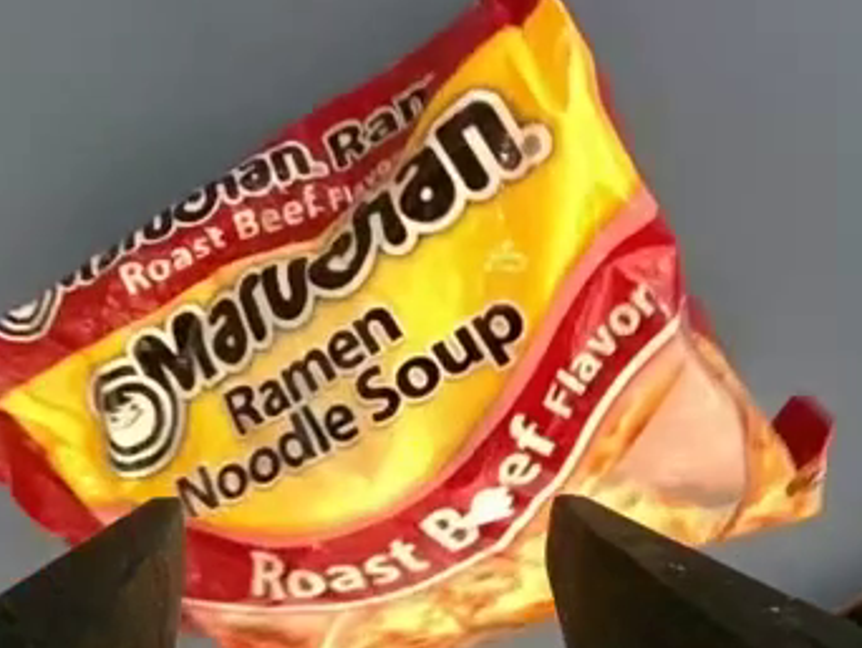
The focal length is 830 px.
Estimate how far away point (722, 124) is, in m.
0.15
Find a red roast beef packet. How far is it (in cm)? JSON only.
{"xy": [364, 384], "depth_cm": 13.1}
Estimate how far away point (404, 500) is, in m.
0.14
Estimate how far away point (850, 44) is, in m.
0.14
